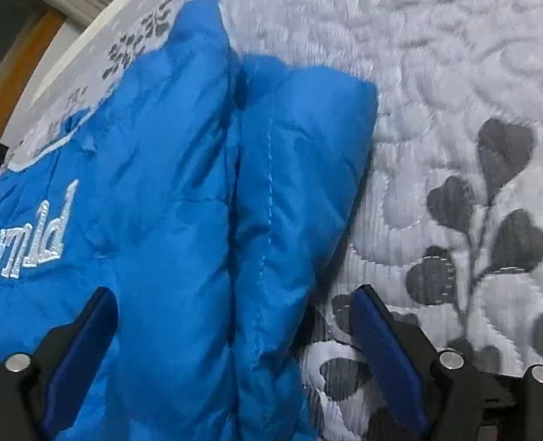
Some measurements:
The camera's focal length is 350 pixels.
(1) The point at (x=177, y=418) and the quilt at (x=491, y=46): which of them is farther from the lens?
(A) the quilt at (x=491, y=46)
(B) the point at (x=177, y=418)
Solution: A
